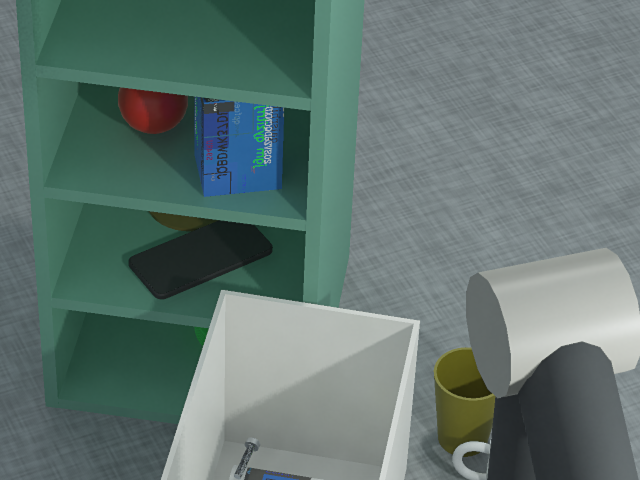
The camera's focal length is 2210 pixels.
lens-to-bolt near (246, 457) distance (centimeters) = 226
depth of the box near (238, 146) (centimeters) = 212
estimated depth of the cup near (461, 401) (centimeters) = 227
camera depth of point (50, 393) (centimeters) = 236
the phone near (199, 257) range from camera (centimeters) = 230
